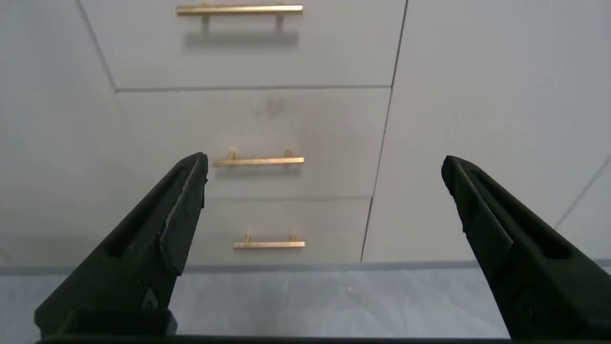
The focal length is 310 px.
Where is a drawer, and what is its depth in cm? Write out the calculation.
Pixel: (329, 47)
Edges: (99, 44), (397, 44)
Size in the image = 397 − 99 = 298 px
Physical size ≈ 39.5 cm
Distance = focal length × physical size ÷ size in the image = 310 × 39.5 ÷ 298 = 41.1 cm
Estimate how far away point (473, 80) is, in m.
0.47
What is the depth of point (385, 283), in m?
0.79
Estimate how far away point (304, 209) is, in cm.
63.8
